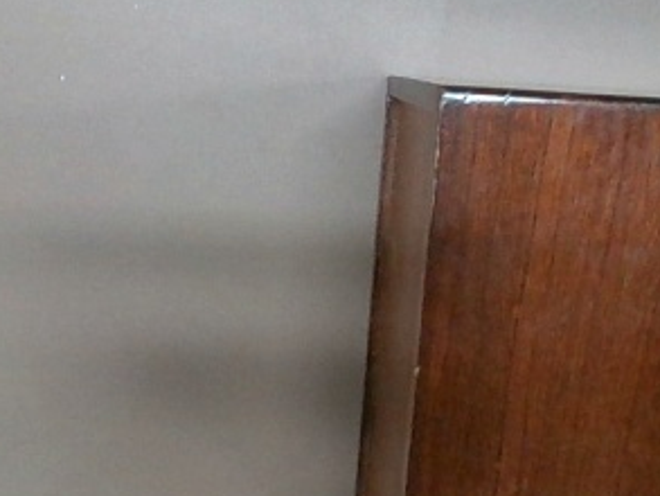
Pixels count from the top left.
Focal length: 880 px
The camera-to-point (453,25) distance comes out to 20.9 inches.
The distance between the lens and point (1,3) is 20.2 inches.
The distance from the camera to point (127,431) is 22.7 inches.
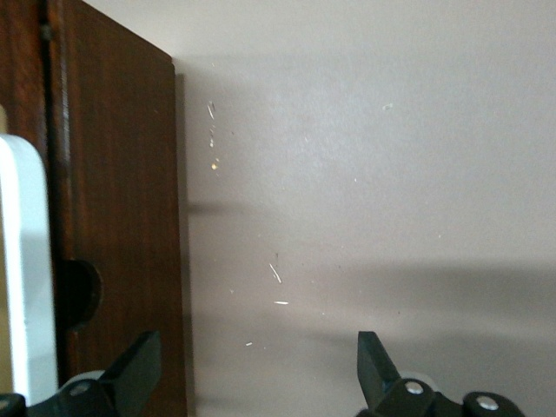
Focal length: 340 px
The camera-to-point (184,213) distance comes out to 11.4 inches.
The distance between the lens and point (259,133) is 10.4 inches.
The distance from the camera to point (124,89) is 8.7 inches.
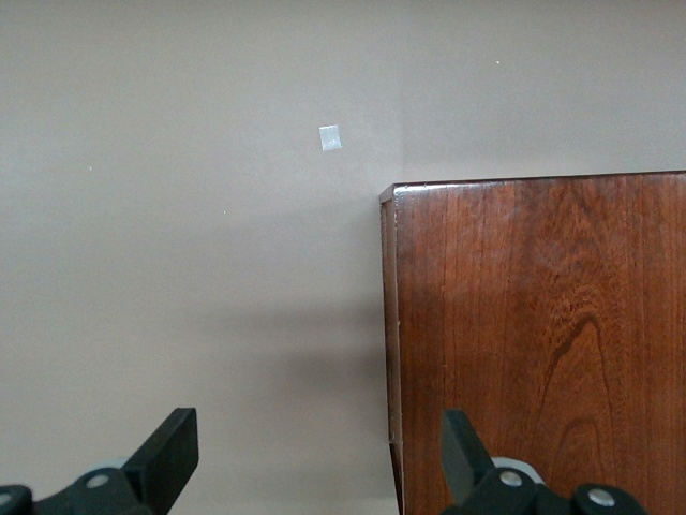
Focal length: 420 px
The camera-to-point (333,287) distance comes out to 21.6 inches.
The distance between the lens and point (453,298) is 13.3 inches.
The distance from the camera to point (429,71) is 20.3 inches.
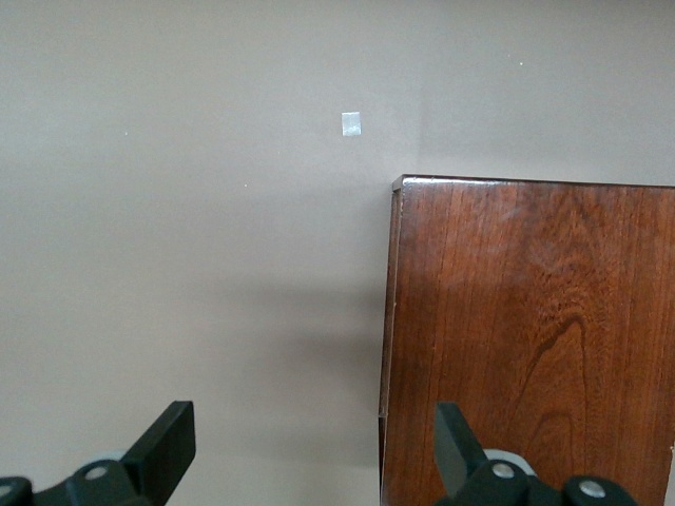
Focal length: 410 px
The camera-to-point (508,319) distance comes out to 14.0 inches.
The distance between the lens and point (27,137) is 22.6 inches.
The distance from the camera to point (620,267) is 13.5 inches.
